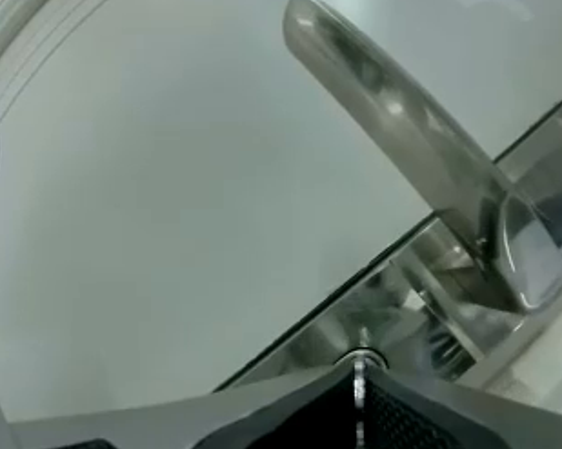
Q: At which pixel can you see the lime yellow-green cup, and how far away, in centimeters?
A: No lime yellow-green cup in view
Q: Find the handle and give the pixel.
A: (402, 131)
Q: Which sits further from the lens, the spot at pixel (408, 184) or the spot at pixel (222, 162)?
A: The spot at pixel (222, 162)
Q: Is a white door visible? Reply YES or NO.
A: YES
